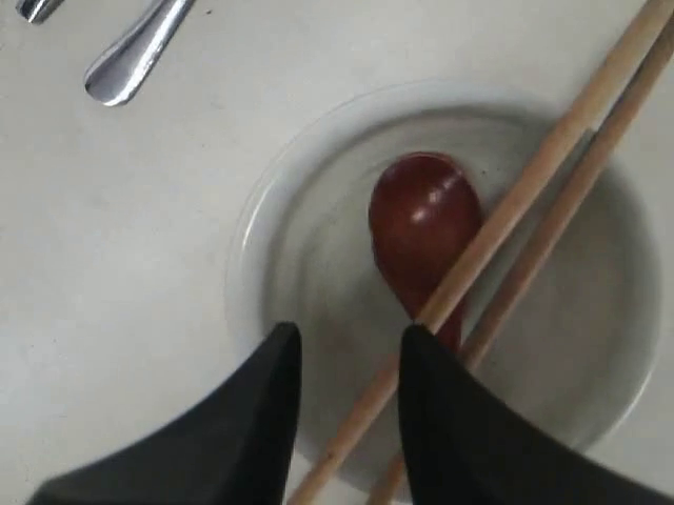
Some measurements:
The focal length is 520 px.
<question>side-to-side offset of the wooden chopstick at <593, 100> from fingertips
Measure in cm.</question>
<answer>Right by 9.3cm</answer>
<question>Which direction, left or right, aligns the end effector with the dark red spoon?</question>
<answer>Right</answer>
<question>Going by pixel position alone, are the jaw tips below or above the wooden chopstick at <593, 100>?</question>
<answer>Below</answer>
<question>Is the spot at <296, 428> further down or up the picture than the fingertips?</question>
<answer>Down</answer>
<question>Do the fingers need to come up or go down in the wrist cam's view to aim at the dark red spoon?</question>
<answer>Up</answer>
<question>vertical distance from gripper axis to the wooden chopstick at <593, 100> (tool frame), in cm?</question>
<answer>Up by 5.2cm</answer>
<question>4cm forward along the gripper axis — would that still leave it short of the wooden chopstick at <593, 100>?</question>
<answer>Yes</answer>
